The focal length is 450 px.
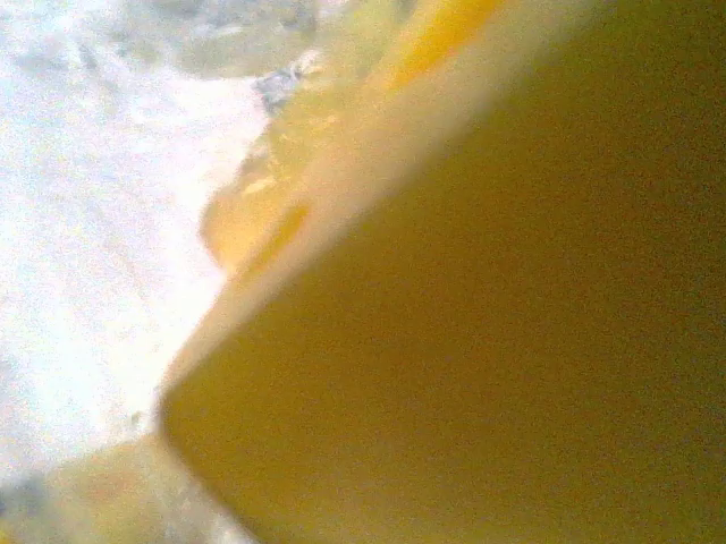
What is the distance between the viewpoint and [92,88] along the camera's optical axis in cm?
34.9

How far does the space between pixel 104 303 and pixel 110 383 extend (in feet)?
0.171

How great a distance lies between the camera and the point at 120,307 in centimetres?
28.4

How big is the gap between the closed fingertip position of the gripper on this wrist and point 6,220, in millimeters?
300

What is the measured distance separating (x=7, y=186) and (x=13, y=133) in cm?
4.5

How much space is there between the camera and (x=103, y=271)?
0.951ft

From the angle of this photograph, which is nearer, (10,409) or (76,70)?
(10,409)

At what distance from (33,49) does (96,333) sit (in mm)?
241

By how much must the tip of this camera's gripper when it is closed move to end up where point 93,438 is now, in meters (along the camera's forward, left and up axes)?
(0.152, 0.152, -0.058)

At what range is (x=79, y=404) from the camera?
0.822 feet

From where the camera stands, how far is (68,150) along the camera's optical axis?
31.8 cm

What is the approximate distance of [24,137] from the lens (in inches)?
12.12

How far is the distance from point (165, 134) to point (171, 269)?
0.123 m

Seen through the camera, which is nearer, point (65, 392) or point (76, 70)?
point (65, 392)

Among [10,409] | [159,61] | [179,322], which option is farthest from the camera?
[159,61]

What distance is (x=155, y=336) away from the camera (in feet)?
0.937

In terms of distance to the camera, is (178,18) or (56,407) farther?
(178,18)

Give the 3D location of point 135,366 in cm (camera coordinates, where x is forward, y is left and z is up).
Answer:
(27.2, 14.0, -5.8)

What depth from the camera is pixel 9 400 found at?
23.8 centimetres

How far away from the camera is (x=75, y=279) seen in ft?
0.919

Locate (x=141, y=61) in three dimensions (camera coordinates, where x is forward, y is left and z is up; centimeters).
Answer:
(38.3, 19.3, 18.2)

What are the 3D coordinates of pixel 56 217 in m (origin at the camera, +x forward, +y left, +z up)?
(0.292, 0.203, 0.036)

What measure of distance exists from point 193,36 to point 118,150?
16.1 centimetres

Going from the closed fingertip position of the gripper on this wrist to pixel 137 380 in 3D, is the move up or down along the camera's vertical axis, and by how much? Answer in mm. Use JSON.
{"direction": "down", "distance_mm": 31}

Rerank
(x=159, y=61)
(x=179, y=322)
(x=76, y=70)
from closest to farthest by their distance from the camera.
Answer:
(x=179, y=322)
(x=76, y=70)
(x=159, y=61)

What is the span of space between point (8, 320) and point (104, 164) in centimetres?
12.8
